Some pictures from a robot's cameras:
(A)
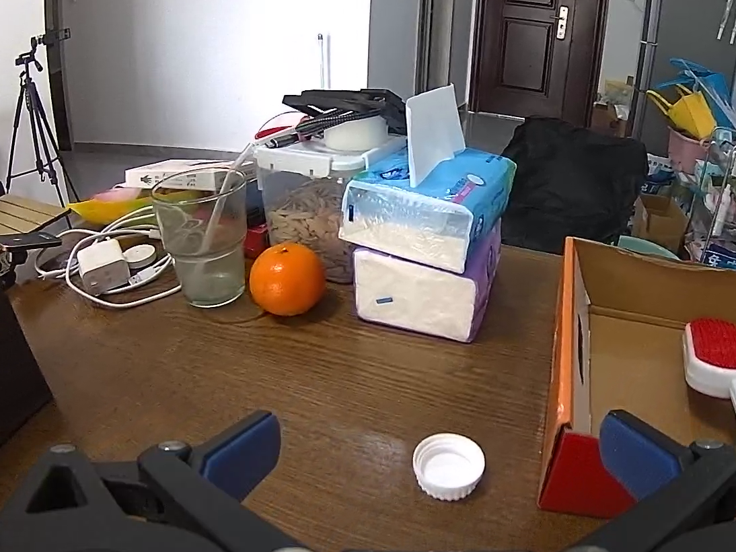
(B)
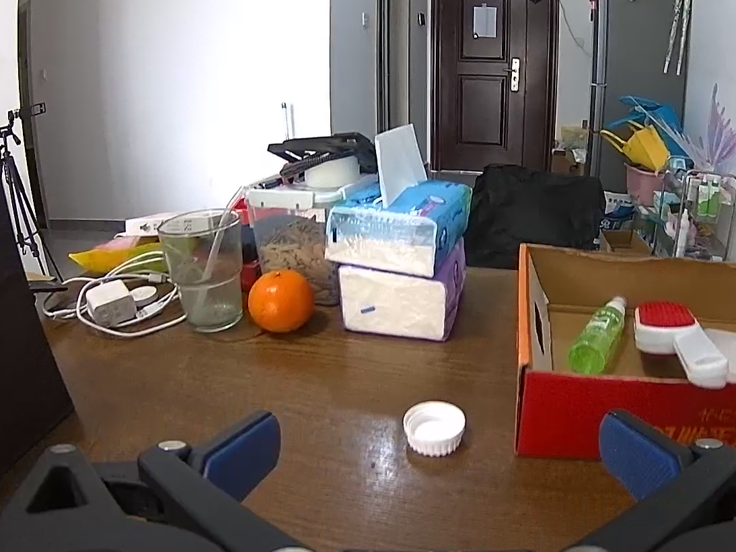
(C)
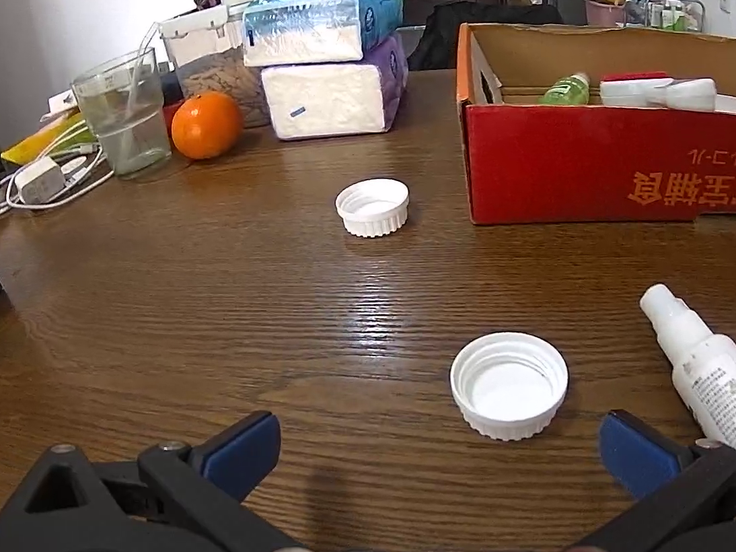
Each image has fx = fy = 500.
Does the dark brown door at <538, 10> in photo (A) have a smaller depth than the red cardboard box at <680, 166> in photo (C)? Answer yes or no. No.
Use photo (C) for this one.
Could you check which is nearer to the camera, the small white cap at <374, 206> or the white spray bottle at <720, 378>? white spray bottle
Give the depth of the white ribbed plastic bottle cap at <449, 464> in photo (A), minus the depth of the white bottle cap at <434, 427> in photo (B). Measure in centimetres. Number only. -5.0
